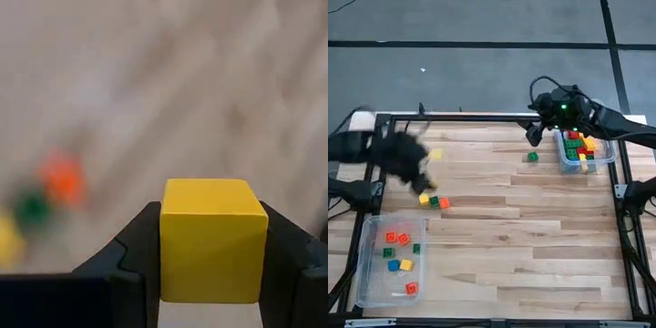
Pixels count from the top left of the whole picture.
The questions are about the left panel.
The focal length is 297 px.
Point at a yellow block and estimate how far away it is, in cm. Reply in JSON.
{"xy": [212, 239], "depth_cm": 8.0}
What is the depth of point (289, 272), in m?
0.068
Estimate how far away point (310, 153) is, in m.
0.499
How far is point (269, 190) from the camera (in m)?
0.444
